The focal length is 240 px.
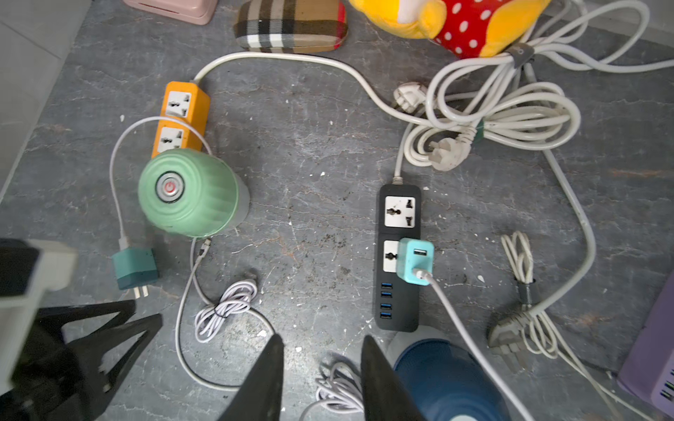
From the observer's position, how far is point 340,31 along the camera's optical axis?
30.8 centimetres

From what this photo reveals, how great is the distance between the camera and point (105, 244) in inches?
13.80

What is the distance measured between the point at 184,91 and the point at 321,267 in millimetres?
295

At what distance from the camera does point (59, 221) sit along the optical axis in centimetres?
36.3

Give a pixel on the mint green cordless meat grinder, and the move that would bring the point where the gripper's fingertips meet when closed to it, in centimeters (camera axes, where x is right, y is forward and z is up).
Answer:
[187,193], offset (-12.8, 12.6, 6.6)

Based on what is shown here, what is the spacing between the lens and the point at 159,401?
318mm

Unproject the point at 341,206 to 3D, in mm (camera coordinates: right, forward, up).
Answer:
(23, 318, 5)

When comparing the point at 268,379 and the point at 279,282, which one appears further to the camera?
the point at 279,282

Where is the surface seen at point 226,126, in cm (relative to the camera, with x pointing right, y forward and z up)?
(-14.4, 34.7, 11.6)

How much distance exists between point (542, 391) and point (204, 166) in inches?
17.32

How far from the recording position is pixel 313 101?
0.336 m

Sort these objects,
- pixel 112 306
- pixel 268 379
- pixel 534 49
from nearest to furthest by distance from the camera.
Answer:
1. pixel 268 379
2. pixel 112 306
3. pixel 534 49

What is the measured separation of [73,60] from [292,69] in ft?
1.231

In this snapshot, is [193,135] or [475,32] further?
[193,135]

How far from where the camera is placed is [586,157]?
293 mm

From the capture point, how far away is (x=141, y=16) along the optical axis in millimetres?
384

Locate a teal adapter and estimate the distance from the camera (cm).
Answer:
(416, 260), 22.9 cm

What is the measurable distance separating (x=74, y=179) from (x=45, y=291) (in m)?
0.292

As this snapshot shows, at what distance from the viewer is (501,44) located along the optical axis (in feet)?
0.791
